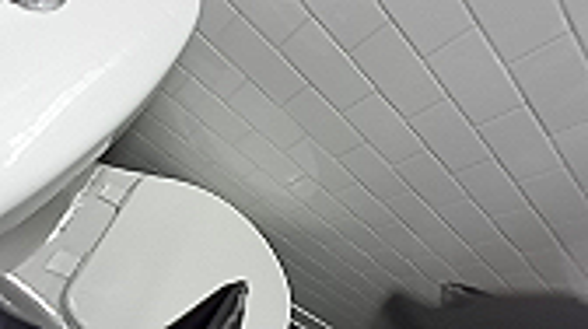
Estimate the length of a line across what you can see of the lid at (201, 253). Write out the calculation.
Actual span ≈ 35.0 cm
Edges: (96, 253), (271, 253)
Apparent span = 271 - 96 = 175 px
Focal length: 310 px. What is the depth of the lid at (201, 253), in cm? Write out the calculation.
Distance from the camera = focal length · actual span / apparent span = 310 · 35.0 / 175 = 62.0 cm
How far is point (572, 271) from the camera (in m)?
0.665
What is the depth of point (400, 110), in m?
0.517
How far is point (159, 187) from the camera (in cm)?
65.2
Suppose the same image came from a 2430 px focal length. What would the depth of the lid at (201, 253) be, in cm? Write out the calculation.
Distance from the camera = focal length · actual span / apparent span = 2430 · 35.0 / 175 = 486.0 cm
